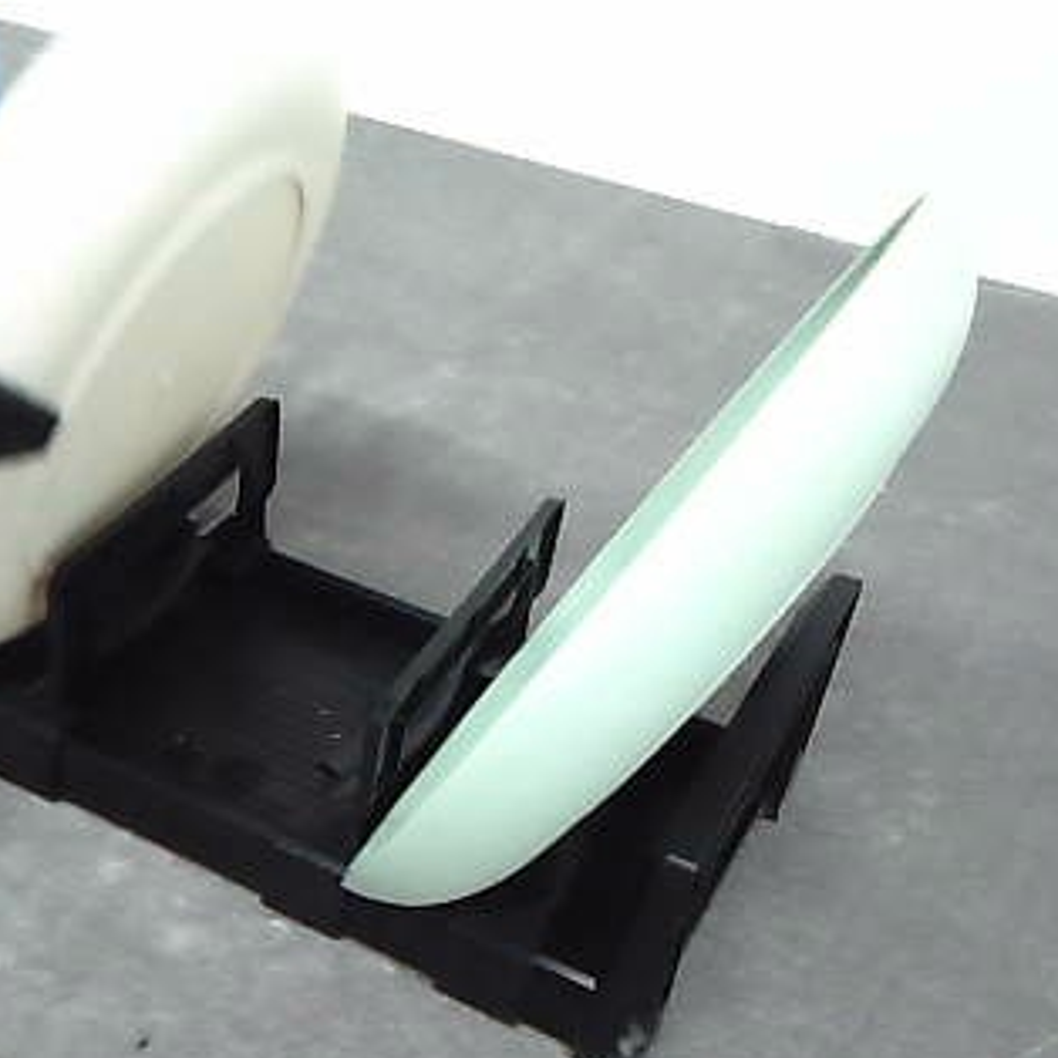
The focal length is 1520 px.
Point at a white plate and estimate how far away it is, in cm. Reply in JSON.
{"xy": [726, 544], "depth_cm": 25.8}
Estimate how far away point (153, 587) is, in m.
0.445
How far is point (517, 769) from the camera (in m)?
0.276
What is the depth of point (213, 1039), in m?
0.371
